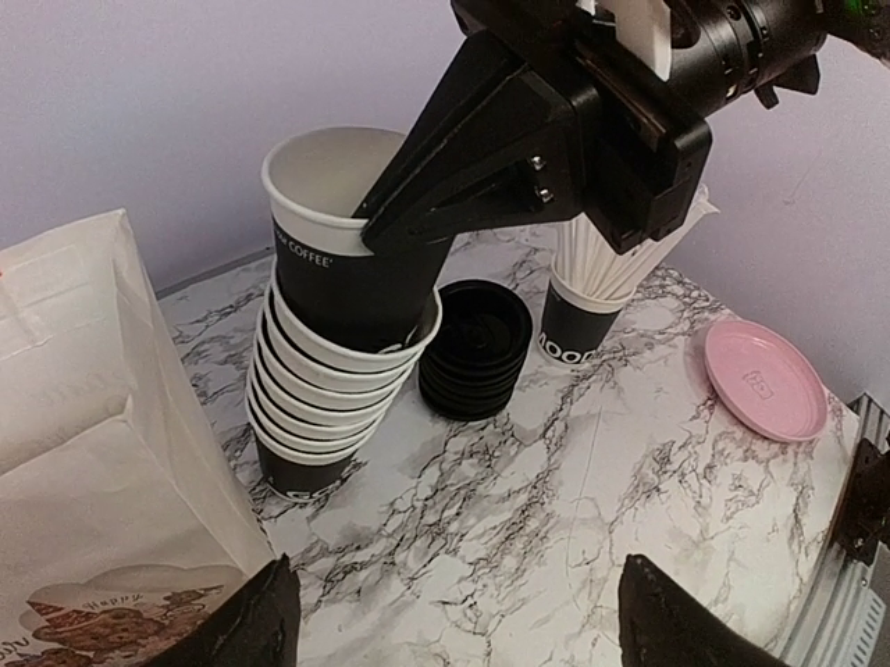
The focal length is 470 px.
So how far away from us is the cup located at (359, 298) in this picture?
~18.1 cm

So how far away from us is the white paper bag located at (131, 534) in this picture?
~11.0 cm

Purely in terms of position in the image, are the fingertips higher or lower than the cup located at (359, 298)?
Lower

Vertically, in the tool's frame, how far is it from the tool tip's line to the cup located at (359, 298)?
Up 2.8 cm

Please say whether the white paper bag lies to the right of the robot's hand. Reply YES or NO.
NO

